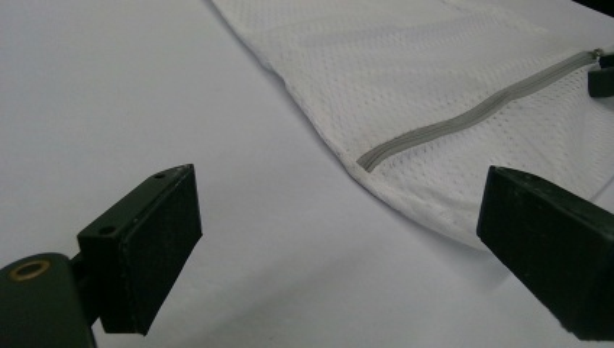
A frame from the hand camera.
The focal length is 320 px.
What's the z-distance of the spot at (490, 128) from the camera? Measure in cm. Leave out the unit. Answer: 22.3
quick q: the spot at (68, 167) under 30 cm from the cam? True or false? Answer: true
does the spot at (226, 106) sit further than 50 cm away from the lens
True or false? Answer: false
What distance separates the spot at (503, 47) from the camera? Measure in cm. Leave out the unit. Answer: 32.4
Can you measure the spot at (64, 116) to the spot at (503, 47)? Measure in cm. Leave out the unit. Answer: 38.8
